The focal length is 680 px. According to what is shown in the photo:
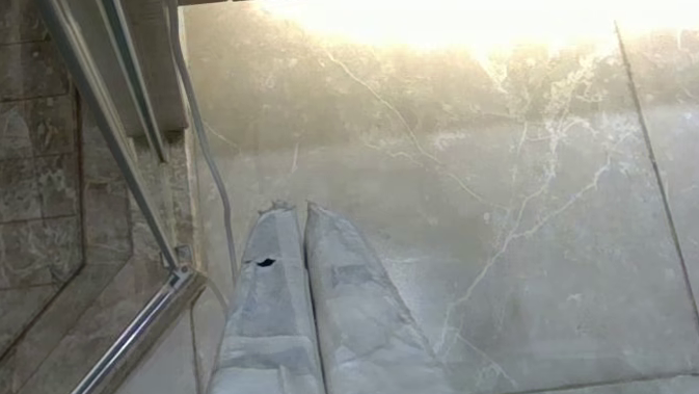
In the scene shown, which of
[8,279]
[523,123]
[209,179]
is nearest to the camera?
[8,279]

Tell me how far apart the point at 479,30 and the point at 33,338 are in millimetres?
669

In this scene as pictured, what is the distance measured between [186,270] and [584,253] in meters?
0.46

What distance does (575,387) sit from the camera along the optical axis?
2.536ft

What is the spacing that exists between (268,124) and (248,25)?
14.2 centimetres

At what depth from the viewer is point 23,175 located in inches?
29.86

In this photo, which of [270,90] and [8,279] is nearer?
[8,279]

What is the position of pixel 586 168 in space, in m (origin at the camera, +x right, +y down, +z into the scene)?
(0.277, -0.031, 0.868)

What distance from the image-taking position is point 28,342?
0.69 meters

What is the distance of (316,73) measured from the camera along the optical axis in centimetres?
86.8

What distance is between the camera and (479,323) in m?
0.78

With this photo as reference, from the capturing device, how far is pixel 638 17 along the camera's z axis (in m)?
0.95

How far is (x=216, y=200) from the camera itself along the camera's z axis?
2.597 feet

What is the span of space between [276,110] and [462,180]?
24.2 cm

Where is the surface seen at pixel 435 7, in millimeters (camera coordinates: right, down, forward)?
(103, -243, 922)

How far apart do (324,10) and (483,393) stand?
1.654 ft

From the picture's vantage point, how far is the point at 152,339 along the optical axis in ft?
2.33

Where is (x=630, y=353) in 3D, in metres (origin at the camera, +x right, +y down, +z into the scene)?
(0.309, 0.178, 0.795)

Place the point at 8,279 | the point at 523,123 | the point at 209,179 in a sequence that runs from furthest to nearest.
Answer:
the point at 523,123 → the point at 209,179 → the point at 8,279

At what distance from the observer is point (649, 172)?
0.88 metres

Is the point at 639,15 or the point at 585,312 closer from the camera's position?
the point at 585,312

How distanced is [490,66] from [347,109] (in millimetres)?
193

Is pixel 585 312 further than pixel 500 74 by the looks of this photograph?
No
